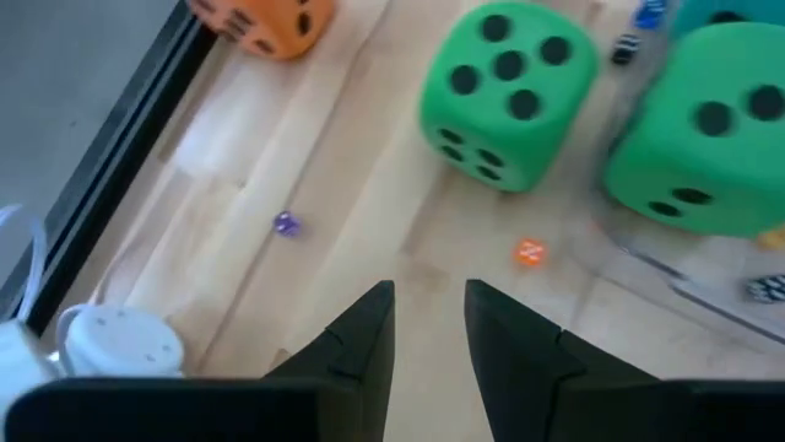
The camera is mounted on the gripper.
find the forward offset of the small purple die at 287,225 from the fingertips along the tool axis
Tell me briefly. Approximately 166 mm.
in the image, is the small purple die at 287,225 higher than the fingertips Yes.
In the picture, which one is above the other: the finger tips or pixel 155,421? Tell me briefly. In the picture, the finger tips are above pixel 155,421.
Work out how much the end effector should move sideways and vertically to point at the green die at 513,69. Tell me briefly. Jog 48 mm to the right and 61 mm up.
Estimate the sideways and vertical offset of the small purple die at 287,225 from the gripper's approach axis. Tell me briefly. Shift 87 mm to the left and 41 mm down.
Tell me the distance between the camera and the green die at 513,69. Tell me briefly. The camera is 198 mm from the green die at 513,69.
